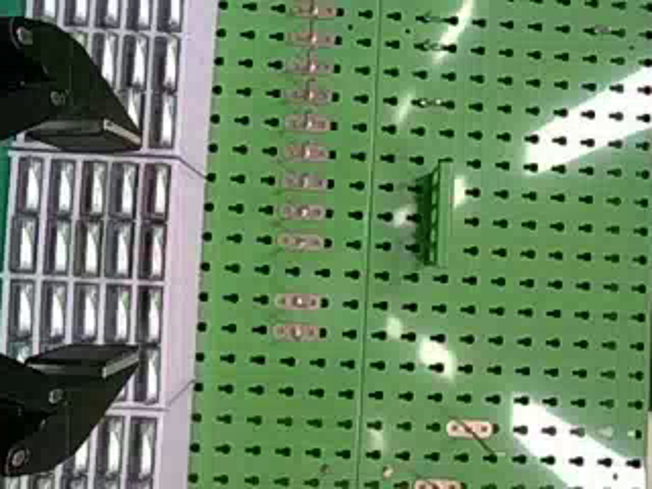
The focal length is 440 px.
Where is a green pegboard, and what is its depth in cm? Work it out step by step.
Location: (479, 316)
Edges: (206, 239), (650, 247)
Span in the image = sqrt((650 - 206)^2 + (247 - 239)^2) = 444 px
Physical span: about 76.9 cm
Depth = focal length * physical span / span in the image = 440 * 76.9 / 444 = 76.2 cm
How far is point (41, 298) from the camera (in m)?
0.571
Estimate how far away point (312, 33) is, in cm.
75.5
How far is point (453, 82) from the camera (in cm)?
75.9
